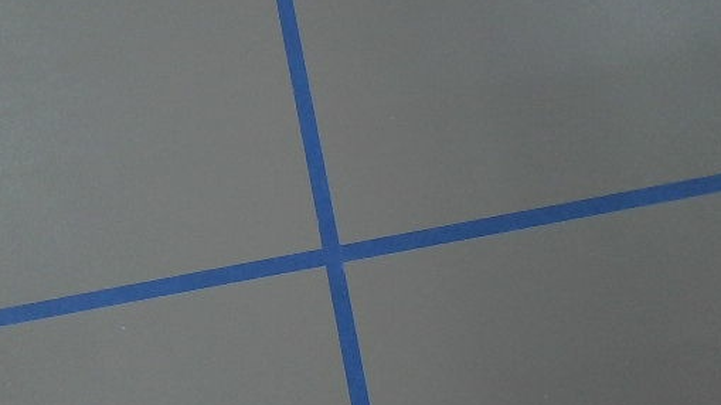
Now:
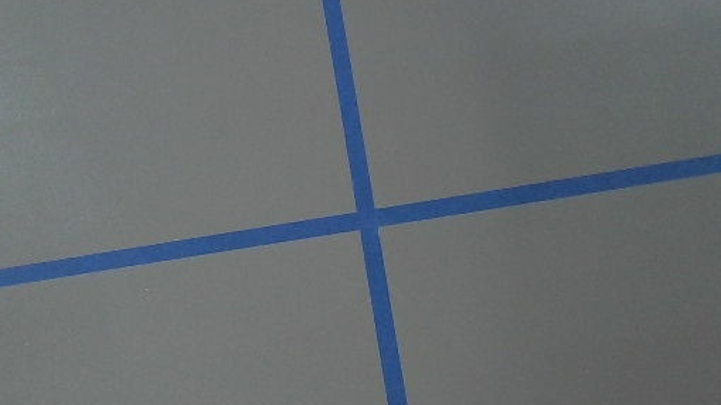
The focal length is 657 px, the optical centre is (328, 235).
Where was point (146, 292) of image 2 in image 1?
[123, 331]
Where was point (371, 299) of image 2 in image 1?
[338, 332]
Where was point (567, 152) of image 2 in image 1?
[520, 186]
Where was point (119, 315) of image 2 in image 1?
[97, 353]
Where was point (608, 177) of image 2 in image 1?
[560, 209]
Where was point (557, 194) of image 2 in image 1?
[512, 226]
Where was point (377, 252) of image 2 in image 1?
[343, 287]
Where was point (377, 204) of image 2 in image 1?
[342, 240]
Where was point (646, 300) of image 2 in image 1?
[600, 326]
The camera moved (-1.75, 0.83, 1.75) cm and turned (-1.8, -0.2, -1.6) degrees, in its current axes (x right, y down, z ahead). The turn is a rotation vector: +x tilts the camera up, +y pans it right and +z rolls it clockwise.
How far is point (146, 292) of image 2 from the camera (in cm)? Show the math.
In image 1: (123, 331)
Lens distortion: small
With the camera's turn undone = (123, 331) rotated by (1.8, 0.2, 1.6) degrees = (124, 304)
Disparity in x = 124 - 146 = -22 px
Pixels from centre = 124 - 328 = -204 px
Depth = (focal length × move right - pixels from centre × move ahead) / disparity = (657 × (-1.75) - (-204) × 1.75) / (-22) = (-1149.75 - (-357)) / (-22) = -792.75 / (-22) = 36.0 cm
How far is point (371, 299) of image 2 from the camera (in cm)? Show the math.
In image 1: (338, 332)
Lens distortion: small
With the camera's turn undone = (338, 332) rotated by (1.8, 0.2, 1.6) degrees = (338, 311)
Disparity in x = 338 - 371 = -33 px
Pixels from centre = 338 - 328 = 10 px
Depth = (focal length × move right - pixels from centre × move ahead) / disparity = (657 × (-1.75) - 10 × 1.75) / (-33) = (-1149.75 - 17.5) / (-33) = -1167.25 / (-33) = 35.4 cm
